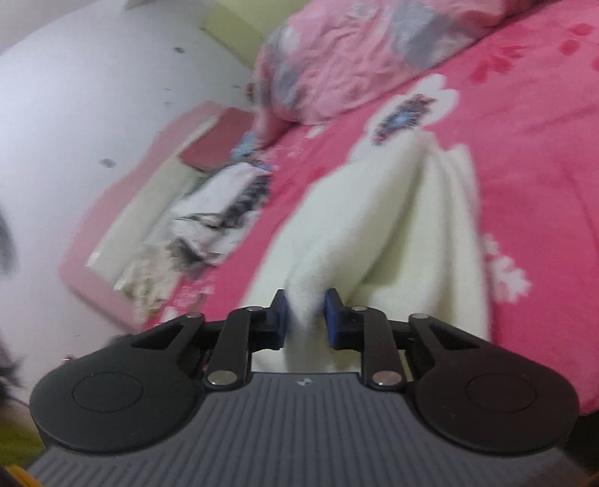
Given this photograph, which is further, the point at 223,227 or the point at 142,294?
the point at 142,294

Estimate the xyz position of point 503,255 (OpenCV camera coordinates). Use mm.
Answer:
(140, 17, 160)

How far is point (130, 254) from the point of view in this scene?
1.17 m

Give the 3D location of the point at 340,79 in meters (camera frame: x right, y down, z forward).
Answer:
(0.103, -0.430, 0.711)

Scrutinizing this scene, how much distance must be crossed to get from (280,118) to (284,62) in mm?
326

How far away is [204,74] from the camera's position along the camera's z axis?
1.88 metres

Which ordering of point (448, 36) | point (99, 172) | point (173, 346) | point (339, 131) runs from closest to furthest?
point (173, 346) < point (448, 36) < point (339, 131) < point (99, 172)

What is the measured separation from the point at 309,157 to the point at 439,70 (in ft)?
1.34

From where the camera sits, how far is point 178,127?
1564 millimetres

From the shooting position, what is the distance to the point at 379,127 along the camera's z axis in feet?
1.66

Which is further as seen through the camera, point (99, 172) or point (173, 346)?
point (99, 172)

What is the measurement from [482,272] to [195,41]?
2.67 metres

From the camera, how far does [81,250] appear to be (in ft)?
3.41

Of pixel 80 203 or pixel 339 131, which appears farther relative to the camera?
pixel 80 203

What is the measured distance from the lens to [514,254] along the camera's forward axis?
152 mm

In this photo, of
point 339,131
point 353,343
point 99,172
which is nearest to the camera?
point 353,343

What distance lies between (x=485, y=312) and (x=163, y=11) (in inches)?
119.72

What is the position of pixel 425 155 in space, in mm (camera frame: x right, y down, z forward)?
(100, -62, 210)

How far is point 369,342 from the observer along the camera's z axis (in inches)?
2.86

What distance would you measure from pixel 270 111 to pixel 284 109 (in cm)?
12.4

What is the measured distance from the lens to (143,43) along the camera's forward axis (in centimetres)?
157.7

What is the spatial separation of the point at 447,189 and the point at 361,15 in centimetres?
80.2

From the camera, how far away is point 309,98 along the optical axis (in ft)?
2.97
